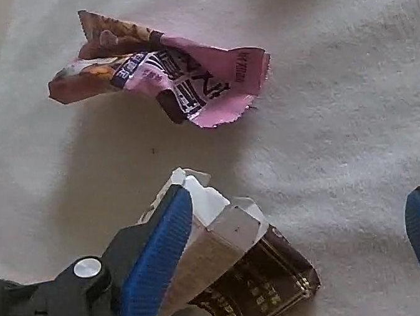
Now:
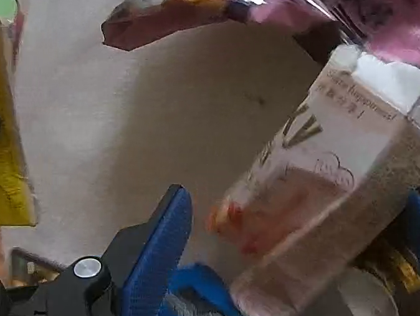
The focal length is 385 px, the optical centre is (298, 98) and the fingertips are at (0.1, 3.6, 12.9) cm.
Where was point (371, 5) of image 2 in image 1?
[214, 83]
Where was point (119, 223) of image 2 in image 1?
[70, 250]
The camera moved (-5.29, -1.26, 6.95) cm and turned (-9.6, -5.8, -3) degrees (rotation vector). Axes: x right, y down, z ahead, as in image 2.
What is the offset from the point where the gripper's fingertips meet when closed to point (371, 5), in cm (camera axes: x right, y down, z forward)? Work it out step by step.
Same point in image 1: (214, 83)
Lens distortion: small
With the camera's turn undone = (214, 83) rotated by (9.6, 5.8, 3) degrees = (255, 15)
Disparity in x = 255 - 371 = -116 px
Pixels from centre = 255 - 298 = -43 px
Depth = (focal length · move right - pixels from centre · move ahead) / disparity = (385 · (-5.29) - (-43) · 6.95) / (-116) = (-2036.65 - (-298.85)) / (-116) = -1737.8 / (-116) = 15.0 cm
Right of the camera = (x - centre x) · depth / focal length = (371 - 298) · 15.0 / 385 = 2.8 cm
Down from the camera = (y - centre y) · depth / focal length = (5 - 98) · 15.0 / 385 = -3.6 cm
Offset = (right, down, depth) - fingertips = (2.8, -3.6, 15.0) - (0.1, 3.6, 12.9) = (2.7, -7.2, 2.1) cm
Would the fingertips close on that exact spot? no
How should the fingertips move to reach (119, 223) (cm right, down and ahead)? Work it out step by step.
Same point in image 1: (70, 250)
Lens distortion: too large to triangulate
Estimated depth ≈ 19.8 cm
Right of the camera ≈ -10.4 cm
Down from the camera ≈ 7.2 cm
Offset = (right, down, depth) - fingertips = (-10.4, 7.2, 19.8) - (0.1, 3.6, 12.9) = (-10.5, 3.6, 6.9) cm
Would the fingertips close on that exact spot? no
